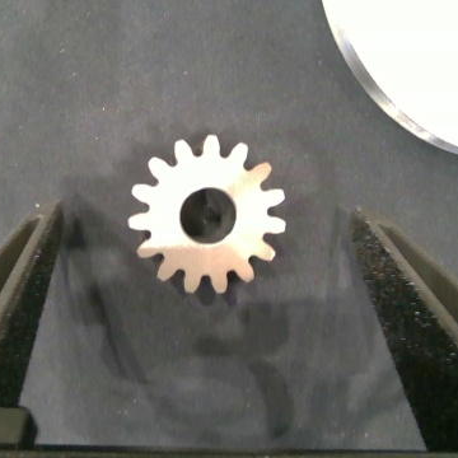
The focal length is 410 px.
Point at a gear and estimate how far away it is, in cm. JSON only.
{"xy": [206, 222], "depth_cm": 13.4}
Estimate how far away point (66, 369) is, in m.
0.137
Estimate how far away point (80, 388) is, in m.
0.138
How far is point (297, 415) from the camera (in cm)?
14.4
